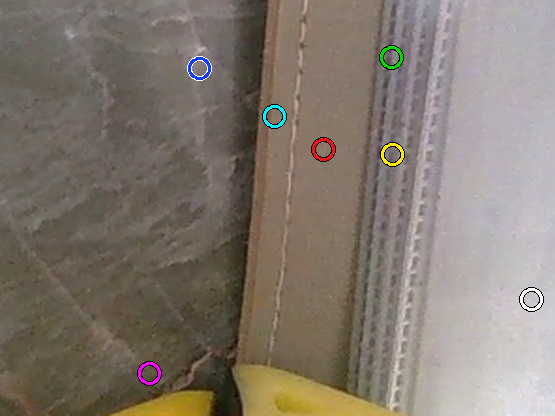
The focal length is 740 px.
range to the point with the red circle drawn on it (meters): 0.089
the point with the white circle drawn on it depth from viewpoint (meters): 0.094
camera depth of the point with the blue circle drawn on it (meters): 0.086
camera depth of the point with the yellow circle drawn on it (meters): 0.088
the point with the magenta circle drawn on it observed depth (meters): 0.093
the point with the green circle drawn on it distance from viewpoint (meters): 0.086
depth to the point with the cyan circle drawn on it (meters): 0.087
